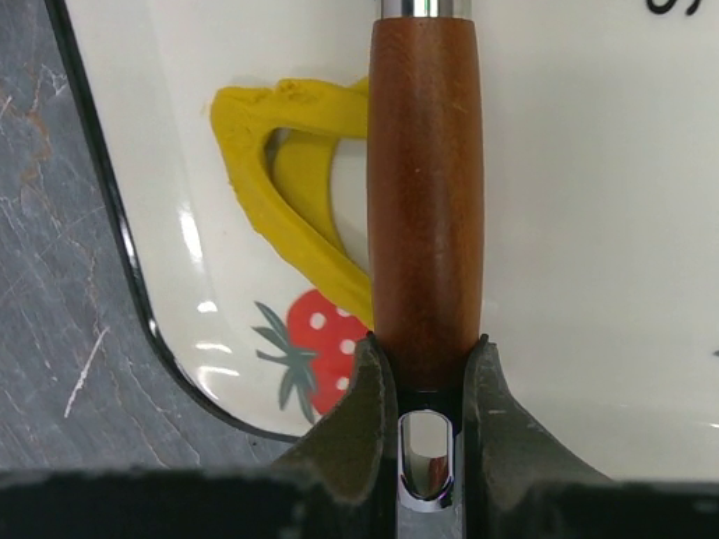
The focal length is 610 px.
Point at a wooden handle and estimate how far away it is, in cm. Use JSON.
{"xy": [425, 169], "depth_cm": 11.7}
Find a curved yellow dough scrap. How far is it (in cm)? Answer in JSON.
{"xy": [319, 109], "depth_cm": 16.2}
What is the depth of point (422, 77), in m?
0.112
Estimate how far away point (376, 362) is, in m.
0.124
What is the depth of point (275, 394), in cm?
22.0
